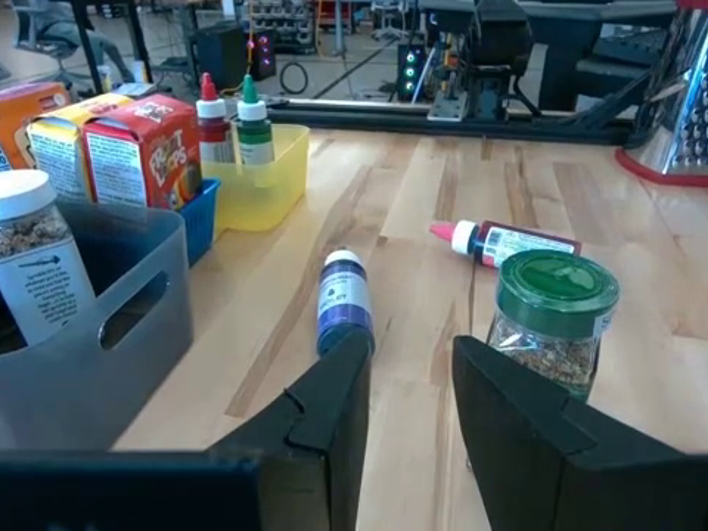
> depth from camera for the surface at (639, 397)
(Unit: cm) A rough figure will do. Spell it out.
twenty-nine centimetres
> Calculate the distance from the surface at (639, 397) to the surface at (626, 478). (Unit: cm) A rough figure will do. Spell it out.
thirty centimetres
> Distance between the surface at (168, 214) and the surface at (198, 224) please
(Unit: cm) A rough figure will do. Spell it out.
eleven centimetres
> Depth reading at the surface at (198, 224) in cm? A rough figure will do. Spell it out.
forty-two centimetres
